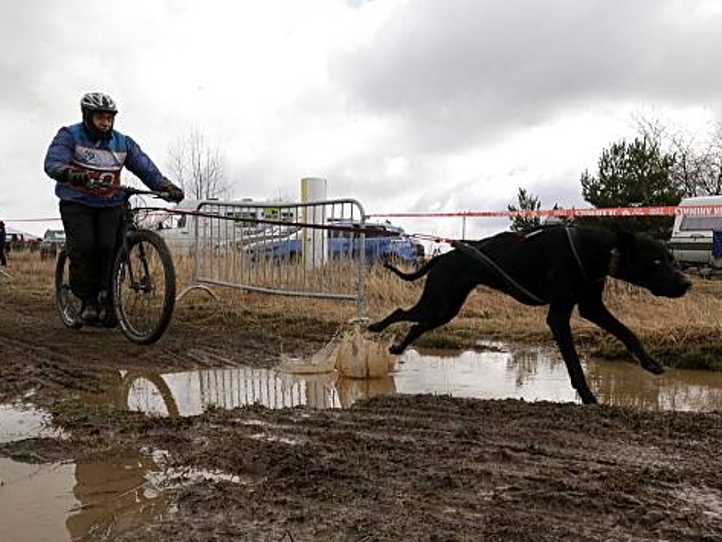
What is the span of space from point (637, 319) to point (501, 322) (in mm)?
1575

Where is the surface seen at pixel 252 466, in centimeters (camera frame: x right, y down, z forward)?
(-44, 80, 297)

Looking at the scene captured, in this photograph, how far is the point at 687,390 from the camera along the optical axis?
5.03 metres

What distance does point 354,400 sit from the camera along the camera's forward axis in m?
4.58

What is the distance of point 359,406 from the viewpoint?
4.18 meters

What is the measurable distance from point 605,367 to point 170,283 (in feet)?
12.0

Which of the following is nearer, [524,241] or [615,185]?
[524,241]

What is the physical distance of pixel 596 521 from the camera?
7.73 feet

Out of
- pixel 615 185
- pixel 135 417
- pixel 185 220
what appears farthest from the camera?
pixel 615 185

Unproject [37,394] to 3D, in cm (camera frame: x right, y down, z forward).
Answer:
(-196, 76, 449)

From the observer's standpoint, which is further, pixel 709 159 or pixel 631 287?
pixel 709 159

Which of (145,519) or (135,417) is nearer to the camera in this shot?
(145,519)

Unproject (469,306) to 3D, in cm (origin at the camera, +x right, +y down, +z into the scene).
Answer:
(140, 46, 923)

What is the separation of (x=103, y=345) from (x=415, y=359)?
276 cm

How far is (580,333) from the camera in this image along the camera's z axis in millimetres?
6943

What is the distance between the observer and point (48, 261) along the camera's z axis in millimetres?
21776

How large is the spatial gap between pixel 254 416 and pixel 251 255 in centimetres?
594

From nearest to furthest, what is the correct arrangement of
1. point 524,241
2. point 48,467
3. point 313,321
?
point 48,467 → point 524,241 → point 313,321

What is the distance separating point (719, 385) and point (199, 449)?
12.7ft

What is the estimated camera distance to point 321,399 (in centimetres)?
466

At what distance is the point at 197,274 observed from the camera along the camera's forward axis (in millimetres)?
10265

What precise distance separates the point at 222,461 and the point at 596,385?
3143 mm

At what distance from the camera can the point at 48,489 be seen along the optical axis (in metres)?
2.80
